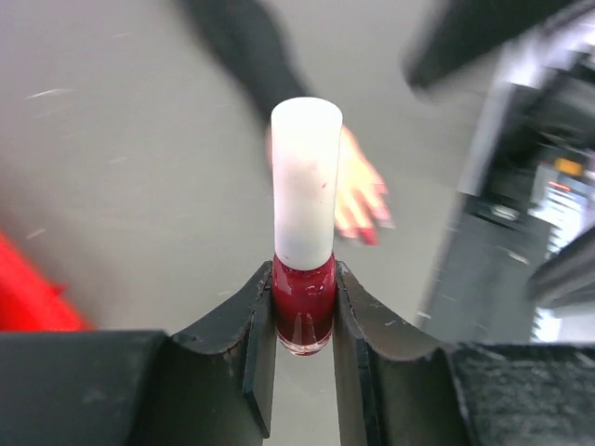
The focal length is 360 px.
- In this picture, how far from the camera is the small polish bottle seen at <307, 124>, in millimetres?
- roughly 74mm
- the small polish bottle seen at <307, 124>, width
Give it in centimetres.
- roughly 1.5cm
